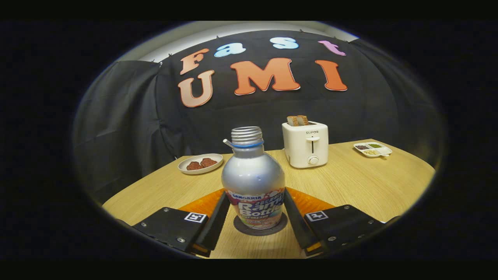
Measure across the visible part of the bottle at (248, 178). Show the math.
Physical size ≈ 6.1 cm
Edge pixels: (221, 178), (284, 178)
Apparent size = 284 - 221 = 63 px
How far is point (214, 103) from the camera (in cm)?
74.5
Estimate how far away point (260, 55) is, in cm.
56.4
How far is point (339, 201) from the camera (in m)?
0.200
